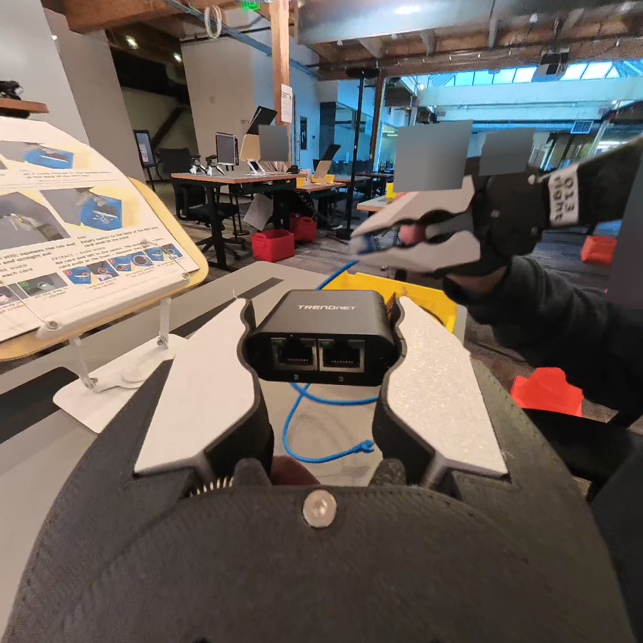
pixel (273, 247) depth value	294.8 cm.
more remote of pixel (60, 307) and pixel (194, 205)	Pixel (194, 205).
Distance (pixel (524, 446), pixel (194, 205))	344.0 cm.
